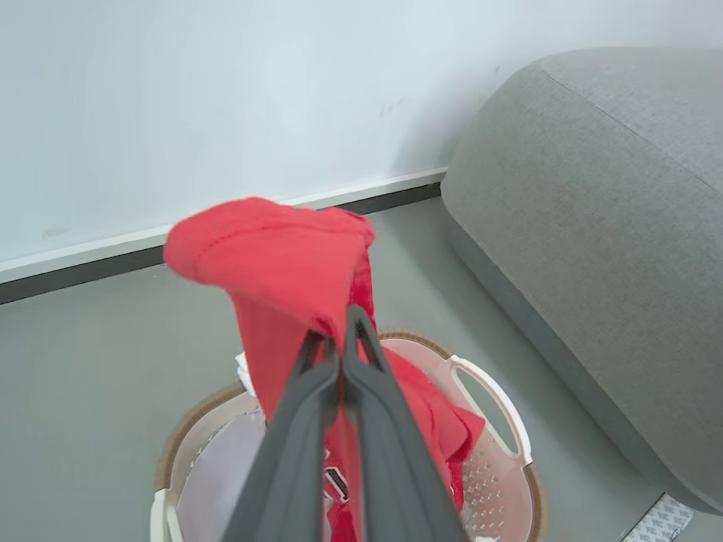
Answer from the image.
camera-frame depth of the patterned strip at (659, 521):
468 millimetres.
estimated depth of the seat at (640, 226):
385 millimetres.
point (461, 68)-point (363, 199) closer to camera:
Point (461, 68).
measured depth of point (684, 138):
380 millimetres.
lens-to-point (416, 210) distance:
769 millimetres.
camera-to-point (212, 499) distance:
293 millimetres.
